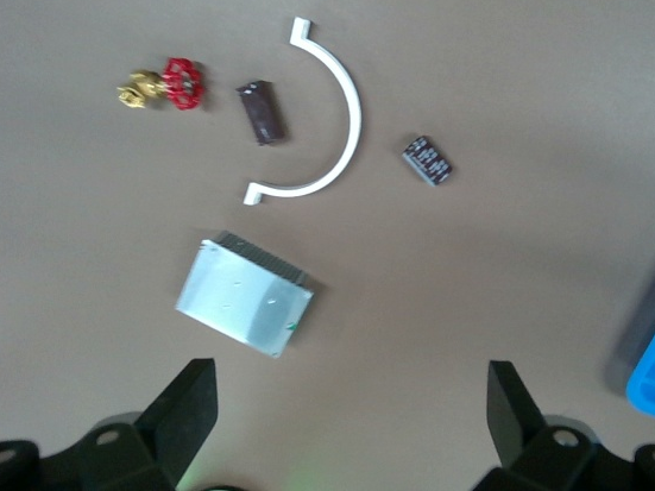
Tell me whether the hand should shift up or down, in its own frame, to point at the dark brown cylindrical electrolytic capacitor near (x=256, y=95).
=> Up.
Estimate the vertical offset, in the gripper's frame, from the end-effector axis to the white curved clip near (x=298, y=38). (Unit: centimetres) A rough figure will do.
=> Up: 20 centimetres.
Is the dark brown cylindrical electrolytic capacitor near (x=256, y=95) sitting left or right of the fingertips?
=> Left.
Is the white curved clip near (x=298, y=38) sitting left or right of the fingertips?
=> Left.
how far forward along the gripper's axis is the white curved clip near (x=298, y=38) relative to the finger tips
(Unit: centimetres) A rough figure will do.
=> ~30 centimetres.
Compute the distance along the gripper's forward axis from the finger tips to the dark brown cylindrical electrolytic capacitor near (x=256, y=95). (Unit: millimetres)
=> ~310 millimetres.
